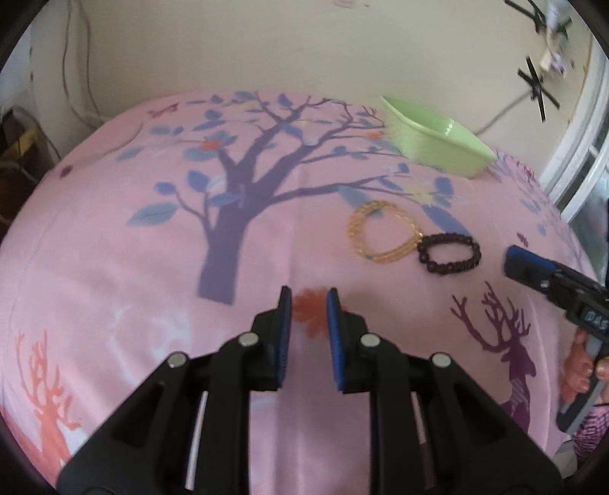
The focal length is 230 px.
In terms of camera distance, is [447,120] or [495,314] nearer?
[495,314]

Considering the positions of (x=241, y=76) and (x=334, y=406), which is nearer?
(x=334, y=406)

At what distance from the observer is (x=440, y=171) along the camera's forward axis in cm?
27.2

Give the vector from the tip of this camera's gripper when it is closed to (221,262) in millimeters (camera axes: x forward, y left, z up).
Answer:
(10, 54, 22)

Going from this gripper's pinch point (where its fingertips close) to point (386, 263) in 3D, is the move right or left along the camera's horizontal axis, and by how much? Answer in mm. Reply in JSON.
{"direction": "right", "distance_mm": 56}

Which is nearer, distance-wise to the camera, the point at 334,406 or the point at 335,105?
the point at 334,406

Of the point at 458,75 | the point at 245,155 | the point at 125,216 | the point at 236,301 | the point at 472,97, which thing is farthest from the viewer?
the point at 472,97

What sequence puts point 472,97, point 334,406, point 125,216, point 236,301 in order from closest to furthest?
point 334,406 < point 236,301 < point 125,216 < point 472,97

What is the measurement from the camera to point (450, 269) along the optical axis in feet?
0.525

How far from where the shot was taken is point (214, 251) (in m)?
0.144

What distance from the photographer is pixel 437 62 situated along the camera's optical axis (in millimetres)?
296

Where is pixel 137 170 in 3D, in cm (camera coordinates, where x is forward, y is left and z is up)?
(18.8, 17.5, 7.3)

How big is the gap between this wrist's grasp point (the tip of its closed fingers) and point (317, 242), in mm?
46

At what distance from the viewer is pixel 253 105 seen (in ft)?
1.090

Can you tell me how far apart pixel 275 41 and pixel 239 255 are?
379 millimetres

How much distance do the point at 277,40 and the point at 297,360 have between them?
443 millimetres

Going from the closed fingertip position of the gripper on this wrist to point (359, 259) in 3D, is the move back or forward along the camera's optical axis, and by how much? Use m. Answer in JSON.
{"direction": "forward", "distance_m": 0.027}

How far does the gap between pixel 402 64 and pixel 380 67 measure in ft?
0.148

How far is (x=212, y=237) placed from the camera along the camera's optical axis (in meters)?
0.151

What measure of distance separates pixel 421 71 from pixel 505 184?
0.886 ft

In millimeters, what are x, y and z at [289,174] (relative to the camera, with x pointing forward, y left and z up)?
(208, 17, 61)

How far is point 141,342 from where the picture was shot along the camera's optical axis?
9.8 centimetres

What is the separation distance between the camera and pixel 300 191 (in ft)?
0.636

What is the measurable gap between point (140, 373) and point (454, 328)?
0.197m

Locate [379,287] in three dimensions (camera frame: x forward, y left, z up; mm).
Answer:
(145, -47, -30)

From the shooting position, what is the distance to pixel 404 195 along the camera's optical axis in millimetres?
217

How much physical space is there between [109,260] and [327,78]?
0.422m
